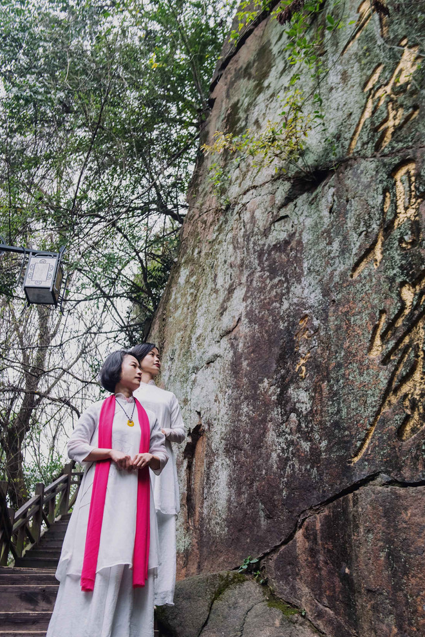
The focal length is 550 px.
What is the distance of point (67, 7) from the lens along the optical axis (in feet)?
31.6

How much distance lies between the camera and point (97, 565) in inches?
100

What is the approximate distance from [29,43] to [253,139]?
6.08 meters

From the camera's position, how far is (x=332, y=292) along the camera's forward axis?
12.8 feet

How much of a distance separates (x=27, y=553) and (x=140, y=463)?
524 centimetres

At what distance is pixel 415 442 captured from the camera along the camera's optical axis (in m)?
3.02

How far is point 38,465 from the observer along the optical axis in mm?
7350

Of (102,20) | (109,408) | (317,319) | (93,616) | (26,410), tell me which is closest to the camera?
(93,616)

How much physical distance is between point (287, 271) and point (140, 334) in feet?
15.0

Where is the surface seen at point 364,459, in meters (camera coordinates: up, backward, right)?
(-0.84, -3.22, 0.90)

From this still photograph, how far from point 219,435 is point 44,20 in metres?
8.04

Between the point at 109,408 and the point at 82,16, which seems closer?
the point at 109,408

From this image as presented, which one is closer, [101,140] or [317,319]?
[317,319]

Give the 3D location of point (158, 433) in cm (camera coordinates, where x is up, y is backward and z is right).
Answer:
(-64, -302, -30)

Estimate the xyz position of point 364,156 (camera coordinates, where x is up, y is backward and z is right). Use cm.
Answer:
(121, -415, 114)

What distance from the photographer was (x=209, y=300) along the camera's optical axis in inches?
213

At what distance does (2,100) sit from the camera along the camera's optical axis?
9095 millimetres

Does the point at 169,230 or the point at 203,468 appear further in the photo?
the point at 169,230

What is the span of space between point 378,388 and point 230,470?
58.5 inches

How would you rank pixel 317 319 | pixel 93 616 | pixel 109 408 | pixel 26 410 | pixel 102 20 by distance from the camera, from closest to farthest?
pixel 93 616, pixel 109 408, pixel 317 319, pixel 26 410, pixel 102 20

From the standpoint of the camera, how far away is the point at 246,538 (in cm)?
388

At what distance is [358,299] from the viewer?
12.1 feet

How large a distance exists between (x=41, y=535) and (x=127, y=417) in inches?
253
